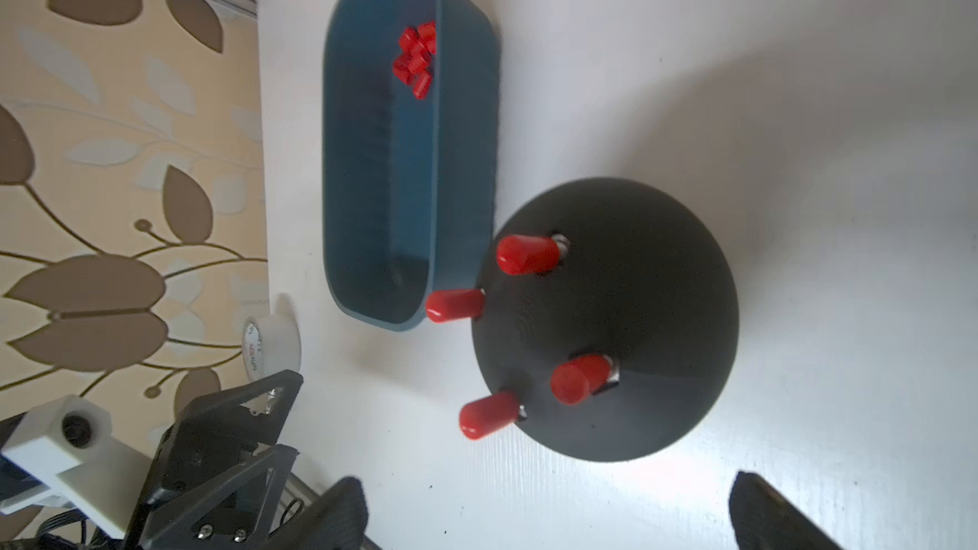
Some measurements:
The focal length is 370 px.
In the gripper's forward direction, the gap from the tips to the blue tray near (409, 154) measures 325 mm.
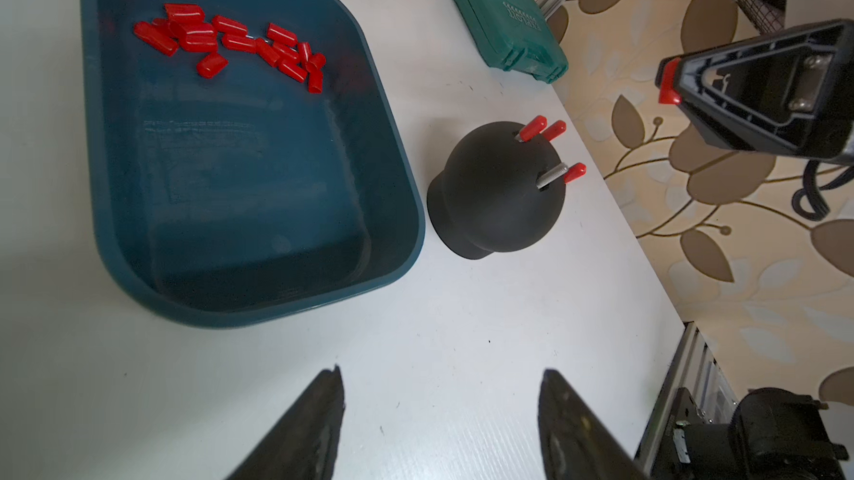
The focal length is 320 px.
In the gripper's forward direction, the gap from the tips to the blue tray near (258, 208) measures 139 mm.
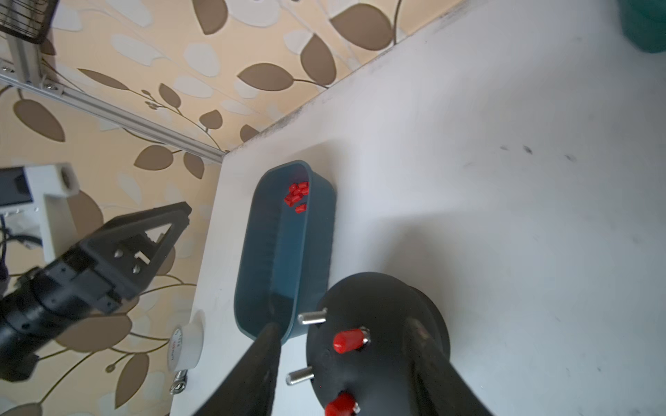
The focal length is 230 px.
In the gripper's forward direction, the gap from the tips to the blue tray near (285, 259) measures 281 mm.
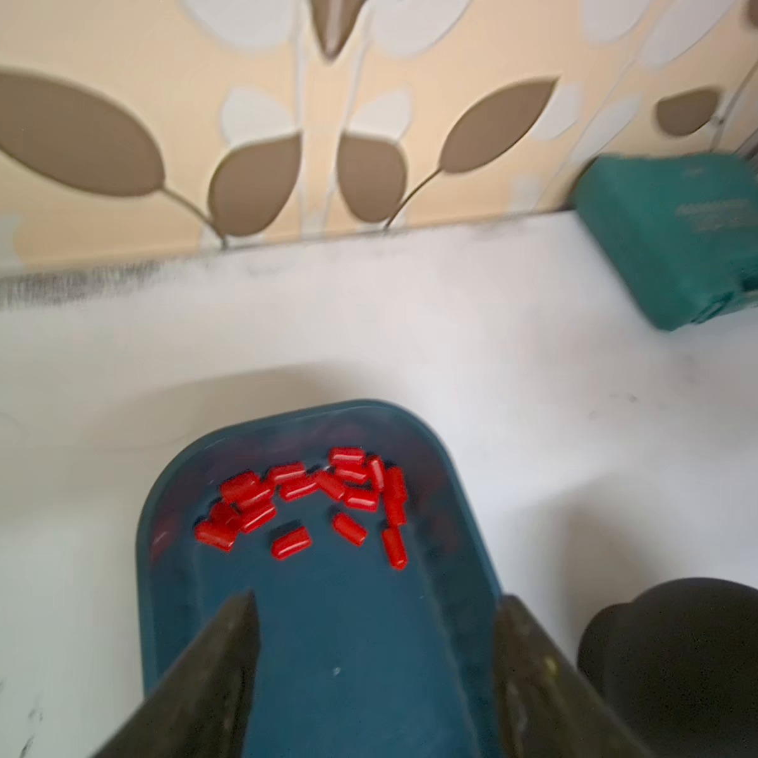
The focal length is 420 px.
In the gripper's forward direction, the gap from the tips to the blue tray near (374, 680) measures 80 mm.
